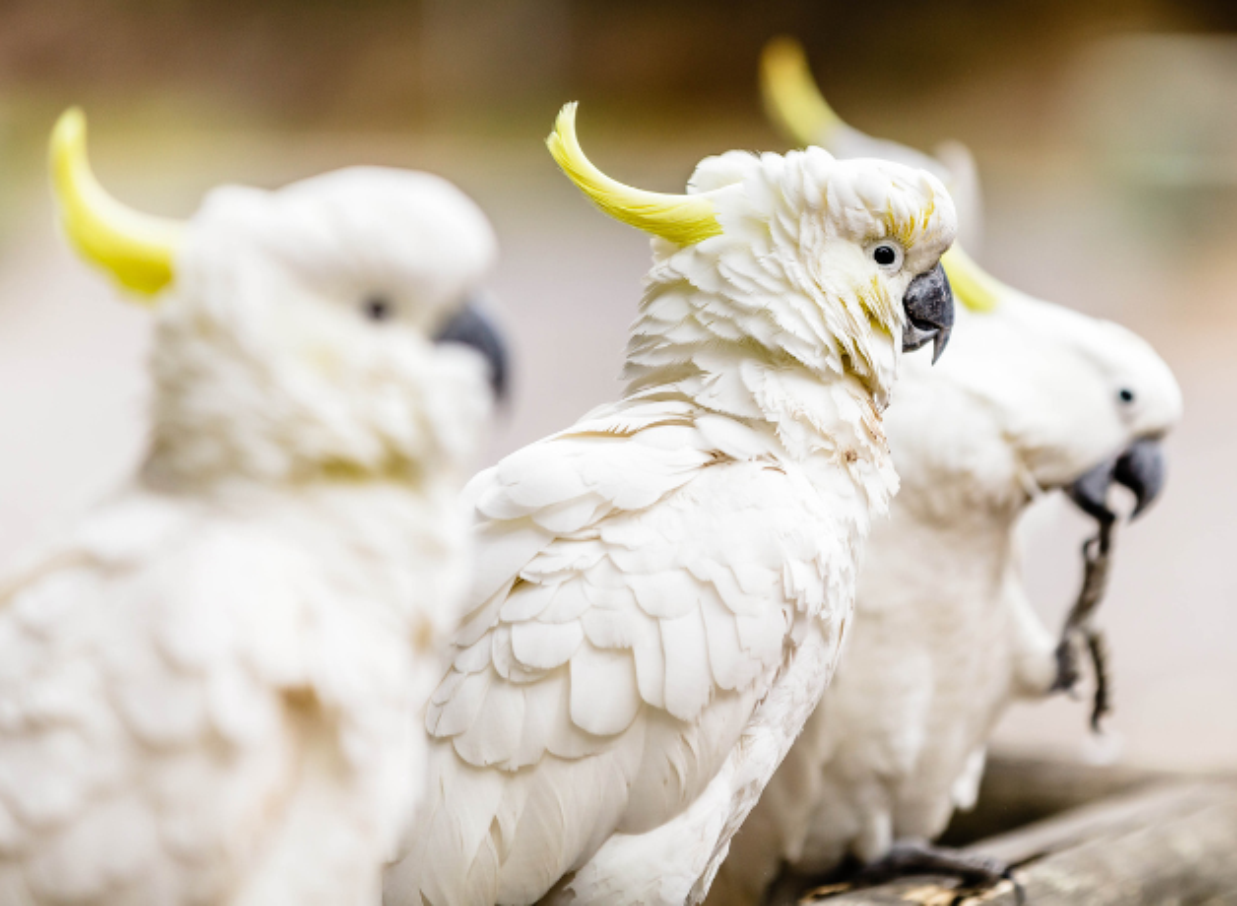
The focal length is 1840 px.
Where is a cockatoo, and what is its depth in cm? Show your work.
Position in the image: (958, 580)
Opposite edges: (775, 899), (1076, 314)
Span in the image = √((1076 - 775)² + (899 - 314)²) = 658 px
Physical span ≈ 26.0 cm
Distance = focal length · physical span / span in the image = 1840 · 26.0 / 658 = 72.7 cm
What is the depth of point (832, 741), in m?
0.72
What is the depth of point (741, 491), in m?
0.58
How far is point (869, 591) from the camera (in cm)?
71.8
